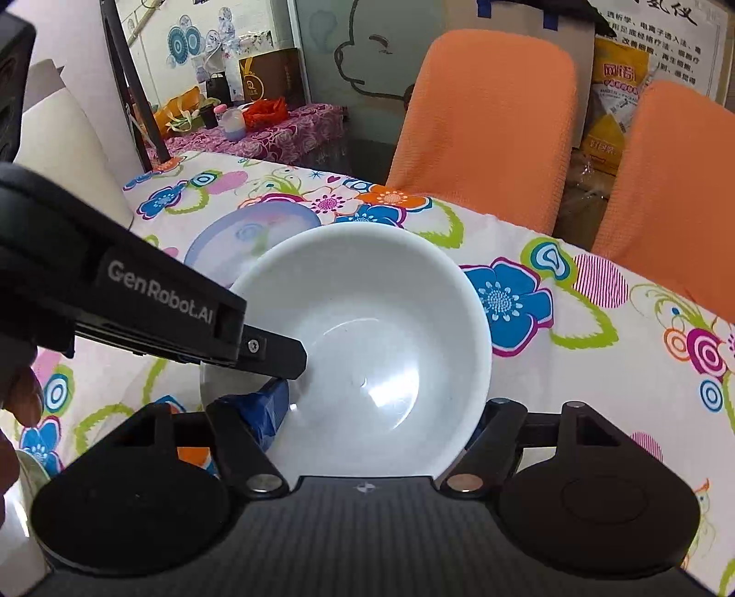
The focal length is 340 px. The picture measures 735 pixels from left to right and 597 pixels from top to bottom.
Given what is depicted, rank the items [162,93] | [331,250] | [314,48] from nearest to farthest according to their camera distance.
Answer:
[331,250] → [314,48] → [162,93]

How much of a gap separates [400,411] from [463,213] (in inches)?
8.57

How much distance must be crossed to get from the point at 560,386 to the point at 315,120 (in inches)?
53.87

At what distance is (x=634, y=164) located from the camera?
45.3cm

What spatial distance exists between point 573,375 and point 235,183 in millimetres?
404

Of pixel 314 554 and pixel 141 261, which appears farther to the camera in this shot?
pixel 141 261

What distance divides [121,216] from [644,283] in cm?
56.0

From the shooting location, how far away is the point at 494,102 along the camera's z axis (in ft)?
1.837

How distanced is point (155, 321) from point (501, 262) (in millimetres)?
239

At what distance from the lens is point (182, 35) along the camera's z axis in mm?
1562

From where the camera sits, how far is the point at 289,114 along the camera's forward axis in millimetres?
1331

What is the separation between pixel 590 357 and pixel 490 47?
0.640m

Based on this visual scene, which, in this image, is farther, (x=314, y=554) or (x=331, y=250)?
(x=331, y=250)

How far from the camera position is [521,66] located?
1.616ft

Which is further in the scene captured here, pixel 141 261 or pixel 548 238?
pixel 548 238

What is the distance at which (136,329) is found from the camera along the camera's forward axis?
0.205 feet

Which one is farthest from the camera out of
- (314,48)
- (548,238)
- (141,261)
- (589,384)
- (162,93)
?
(162,93)

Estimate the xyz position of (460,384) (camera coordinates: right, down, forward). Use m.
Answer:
(0.031, 0.028, 0.110)

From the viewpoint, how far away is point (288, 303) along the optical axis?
0.487 feet

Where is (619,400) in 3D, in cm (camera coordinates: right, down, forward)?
(15.5, 6.2, 16.3)

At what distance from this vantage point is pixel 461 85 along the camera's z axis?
0.587 meters

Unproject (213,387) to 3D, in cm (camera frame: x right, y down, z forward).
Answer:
(-5.9, 3.4, 12.0)

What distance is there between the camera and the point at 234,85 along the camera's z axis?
162.3 cm
